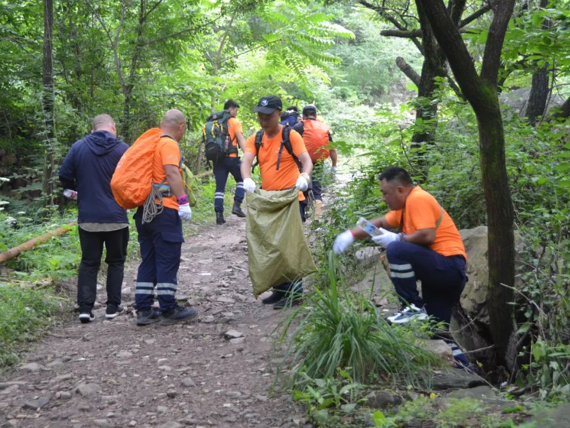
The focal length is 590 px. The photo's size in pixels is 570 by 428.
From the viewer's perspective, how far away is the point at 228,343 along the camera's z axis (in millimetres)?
5167

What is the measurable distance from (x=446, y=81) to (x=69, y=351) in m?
4.88

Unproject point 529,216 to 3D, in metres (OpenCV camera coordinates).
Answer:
(2.25, 0.03, 5.40)

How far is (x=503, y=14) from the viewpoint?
13.6 ft

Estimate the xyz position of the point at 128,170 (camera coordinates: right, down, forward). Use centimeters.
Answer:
(-144, -40, 538)

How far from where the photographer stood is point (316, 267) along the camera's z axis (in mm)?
5872

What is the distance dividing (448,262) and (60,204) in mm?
7570

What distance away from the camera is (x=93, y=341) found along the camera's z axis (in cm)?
531

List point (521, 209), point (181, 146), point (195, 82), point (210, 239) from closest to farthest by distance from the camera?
1. point (521, 209)
2. point (210, 239)
3. point (195, 82)
4. point (181, 146)

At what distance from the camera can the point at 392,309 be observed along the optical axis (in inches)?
206

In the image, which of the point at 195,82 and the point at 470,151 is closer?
the point at 470,151

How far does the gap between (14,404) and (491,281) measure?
11.5 ft

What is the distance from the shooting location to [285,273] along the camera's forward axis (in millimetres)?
5723

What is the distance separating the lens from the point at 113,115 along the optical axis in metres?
10.8

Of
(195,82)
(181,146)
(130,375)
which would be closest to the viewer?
(130,375)

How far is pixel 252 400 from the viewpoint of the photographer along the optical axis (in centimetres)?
381

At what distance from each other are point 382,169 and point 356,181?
493 millimetres

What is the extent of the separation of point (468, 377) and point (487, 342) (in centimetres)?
153

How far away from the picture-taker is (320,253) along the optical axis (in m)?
6.85

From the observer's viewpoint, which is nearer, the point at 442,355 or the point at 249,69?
the point at 442,355

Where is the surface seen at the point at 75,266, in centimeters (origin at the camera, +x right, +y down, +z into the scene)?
(-262, 66, 729)

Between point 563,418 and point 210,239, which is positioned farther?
point 210,239

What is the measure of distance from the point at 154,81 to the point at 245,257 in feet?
17.0
